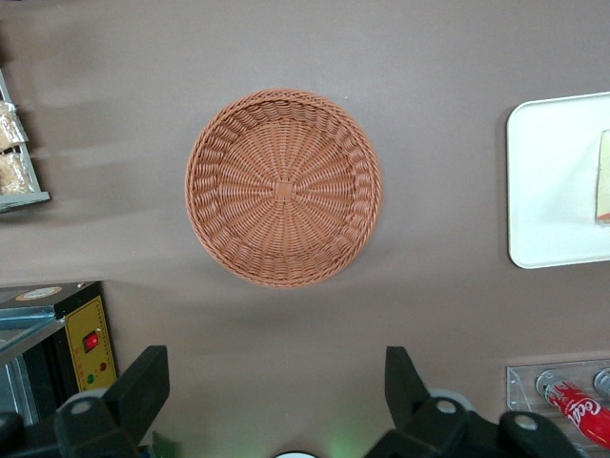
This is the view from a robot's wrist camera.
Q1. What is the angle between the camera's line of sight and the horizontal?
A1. 80°

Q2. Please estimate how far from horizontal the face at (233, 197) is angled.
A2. 1°

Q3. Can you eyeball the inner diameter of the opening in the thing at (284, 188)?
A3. 11 inches

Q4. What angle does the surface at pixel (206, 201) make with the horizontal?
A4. 55°

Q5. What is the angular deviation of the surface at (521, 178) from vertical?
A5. 90°

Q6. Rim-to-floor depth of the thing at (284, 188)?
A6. 2 inches

